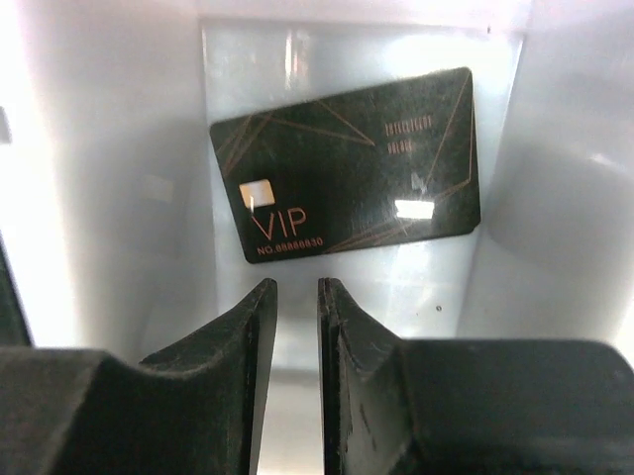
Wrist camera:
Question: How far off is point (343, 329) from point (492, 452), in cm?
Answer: 6.3 centimetres

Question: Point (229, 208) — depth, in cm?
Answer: 14.7 centimetres

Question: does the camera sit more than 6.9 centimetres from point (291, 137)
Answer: yep

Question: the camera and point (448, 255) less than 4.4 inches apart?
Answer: nope

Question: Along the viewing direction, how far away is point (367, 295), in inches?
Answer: 6.2 inches

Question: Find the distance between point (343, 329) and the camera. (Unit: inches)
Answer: 3.6 inches

